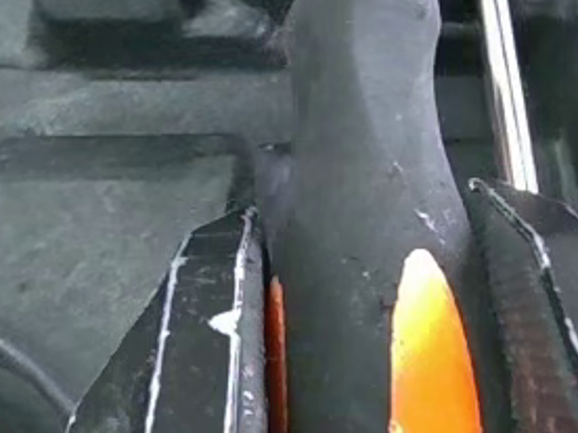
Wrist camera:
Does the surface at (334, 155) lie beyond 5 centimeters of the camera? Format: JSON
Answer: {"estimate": true}
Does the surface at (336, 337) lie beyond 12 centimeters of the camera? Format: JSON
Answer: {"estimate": false}
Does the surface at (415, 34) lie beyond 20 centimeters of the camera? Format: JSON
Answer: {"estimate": false}
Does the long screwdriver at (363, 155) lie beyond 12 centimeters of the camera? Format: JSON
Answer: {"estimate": false}
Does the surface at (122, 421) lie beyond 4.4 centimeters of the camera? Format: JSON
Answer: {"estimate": true}
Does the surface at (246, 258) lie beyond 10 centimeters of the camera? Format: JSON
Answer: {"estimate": false}
